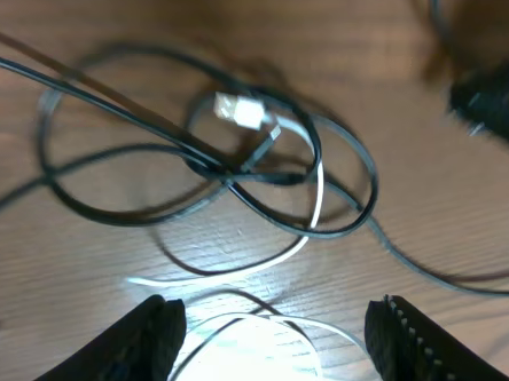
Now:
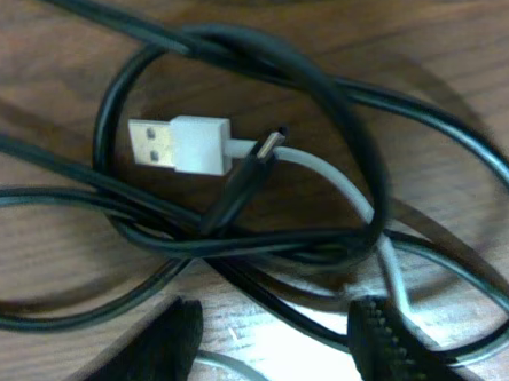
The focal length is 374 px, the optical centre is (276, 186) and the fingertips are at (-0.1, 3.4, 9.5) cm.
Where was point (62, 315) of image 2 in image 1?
[155, 216]
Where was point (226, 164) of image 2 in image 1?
[260, 124]
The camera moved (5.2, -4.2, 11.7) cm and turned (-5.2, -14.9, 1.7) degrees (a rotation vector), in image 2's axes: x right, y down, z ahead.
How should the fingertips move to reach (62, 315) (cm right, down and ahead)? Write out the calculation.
Match in image 1: (155, 216)
Lens distortion: small
Corrected for the turn = (155, 216) rotated by (5.2, 14.9, -1.7) degrees = (257, 183)
Disparity in x = 257 − 62 = 195 px
Pixels from centre = 257 − 276 = -19 px
Depth = (focal length × move right − pixels from centre × move ahead) / disparity = (374 × 5.2 − (-19) × 11.7) / 195 = (1944.8 − (-222.3)) / 195 = 2167.1 / 195 = 11.1 cm
Right of the camera = (x − centre x) × depth / focal length = (62 − 276) × 11.1 / 374 = -6.4 cm
Down from the camera = (y − centre y) × depth / focal length = (315 − 186) × 11.1 / 374 = 3.8 cm
From the fingertips = (right, down, depth) − fingertips = (-6.4, 3.8, 11.1) − (-0.1, 3.4, 9.5) = (-6.3, 0.4, 1.6) cm
Between the fingers? no
